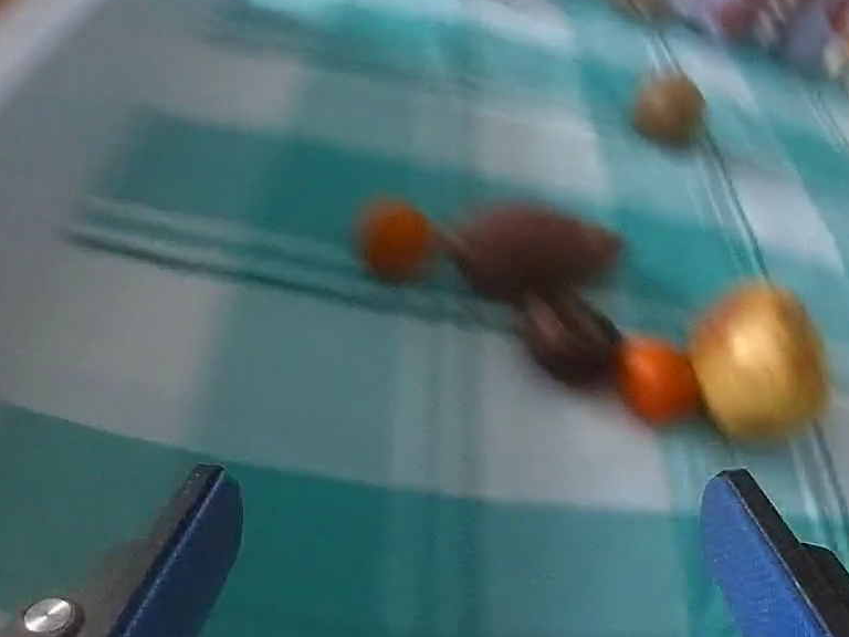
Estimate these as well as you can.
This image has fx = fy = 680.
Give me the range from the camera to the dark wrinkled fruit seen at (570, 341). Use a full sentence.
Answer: Seen from the camera, the dark wrinkled fruit seen at (570, 341) lies at a depth of 26 cm.
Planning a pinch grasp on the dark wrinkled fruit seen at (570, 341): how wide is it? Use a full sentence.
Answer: Width-wise, the dark wrinkled fruit seen at (570, 341) comes in at 5 cm.
